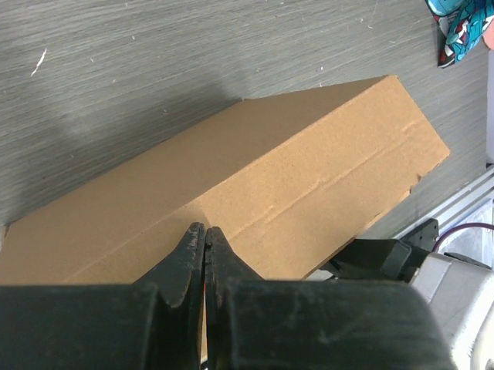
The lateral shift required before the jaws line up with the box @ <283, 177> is 42 mm right.
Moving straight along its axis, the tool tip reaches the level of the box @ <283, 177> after 33 mm.
